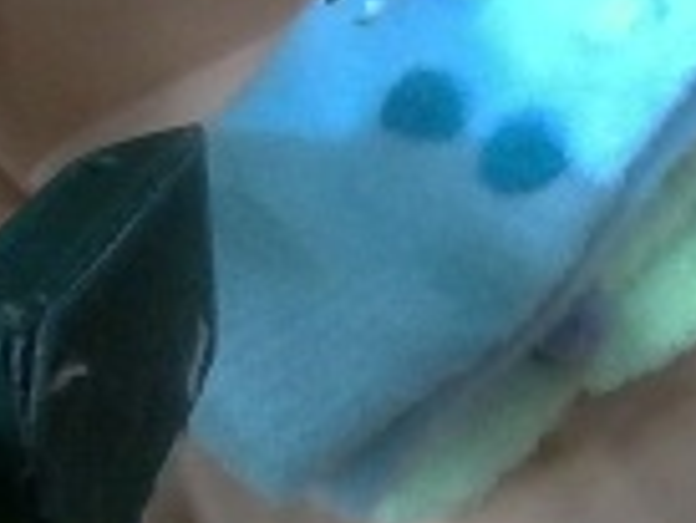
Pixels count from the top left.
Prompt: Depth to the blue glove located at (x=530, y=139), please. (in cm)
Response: 15.9 centimetres

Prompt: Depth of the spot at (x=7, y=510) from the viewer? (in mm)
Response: 70 millimetres

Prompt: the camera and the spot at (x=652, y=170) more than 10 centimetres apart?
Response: yes

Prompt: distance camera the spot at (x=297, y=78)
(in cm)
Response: 18.8 centimetres

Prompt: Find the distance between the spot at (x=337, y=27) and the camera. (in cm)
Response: 19.1 centimetres

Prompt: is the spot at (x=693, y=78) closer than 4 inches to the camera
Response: no

